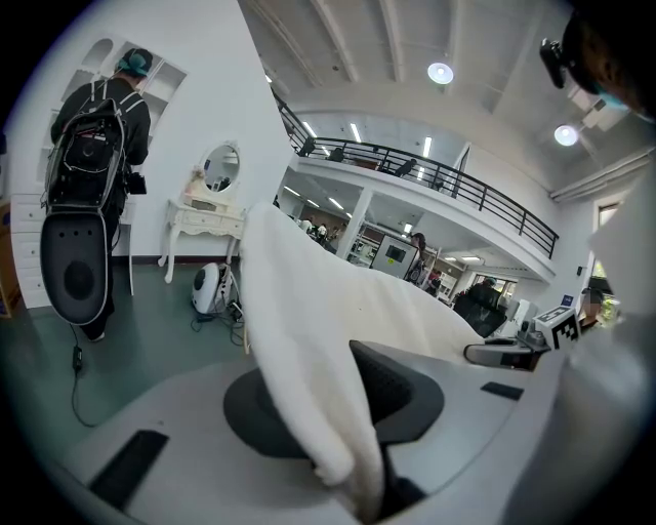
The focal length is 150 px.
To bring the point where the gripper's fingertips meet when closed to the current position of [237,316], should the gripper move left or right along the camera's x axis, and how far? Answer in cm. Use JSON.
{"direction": "left", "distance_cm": 79.3}

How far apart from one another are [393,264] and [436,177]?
288.1cm

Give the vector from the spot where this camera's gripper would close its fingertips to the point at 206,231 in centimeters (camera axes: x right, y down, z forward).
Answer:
(-124.5, -38.0, 117.9)

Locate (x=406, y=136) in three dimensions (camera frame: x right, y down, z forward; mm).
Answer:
(2730, -4563, 4291)

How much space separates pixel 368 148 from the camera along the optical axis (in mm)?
3708

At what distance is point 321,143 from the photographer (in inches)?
173.57

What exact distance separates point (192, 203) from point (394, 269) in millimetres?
2138

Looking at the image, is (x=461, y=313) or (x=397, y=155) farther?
(x=397, y=155)

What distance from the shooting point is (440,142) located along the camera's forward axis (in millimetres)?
3595

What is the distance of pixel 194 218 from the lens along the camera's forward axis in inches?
44.54

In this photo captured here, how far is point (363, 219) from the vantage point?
347.8 centimetres

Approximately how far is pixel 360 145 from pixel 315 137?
5.246ft

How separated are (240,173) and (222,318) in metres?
1.71

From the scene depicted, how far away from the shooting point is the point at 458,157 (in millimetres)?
3647

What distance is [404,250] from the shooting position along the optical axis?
158.4 centimetres

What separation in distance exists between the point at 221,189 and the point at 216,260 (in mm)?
981

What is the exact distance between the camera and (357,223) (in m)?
3.40

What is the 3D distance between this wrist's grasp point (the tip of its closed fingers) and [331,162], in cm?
441.0

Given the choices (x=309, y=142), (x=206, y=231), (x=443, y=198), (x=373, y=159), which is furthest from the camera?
(x=309, y=142)

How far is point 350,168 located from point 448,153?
3841 mm

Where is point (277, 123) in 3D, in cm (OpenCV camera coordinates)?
(-74.7, -198.1, 167.2)

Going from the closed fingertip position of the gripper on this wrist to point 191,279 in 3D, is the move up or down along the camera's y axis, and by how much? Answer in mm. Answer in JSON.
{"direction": "down", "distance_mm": 113}

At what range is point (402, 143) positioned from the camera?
4704mm

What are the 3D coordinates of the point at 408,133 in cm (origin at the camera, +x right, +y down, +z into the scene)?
(271.2, -452.1, 408.5)

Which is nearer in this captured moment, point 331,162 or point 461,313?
point 461,313

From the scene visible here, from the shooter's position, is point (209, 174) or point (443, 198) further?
point (443, 198)

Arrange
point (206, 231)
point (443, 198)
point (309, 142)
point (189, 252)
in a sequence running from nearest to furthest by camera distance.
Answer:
point (206, 231) → point (189, 252) → point (443, 198) → point (309, 142)
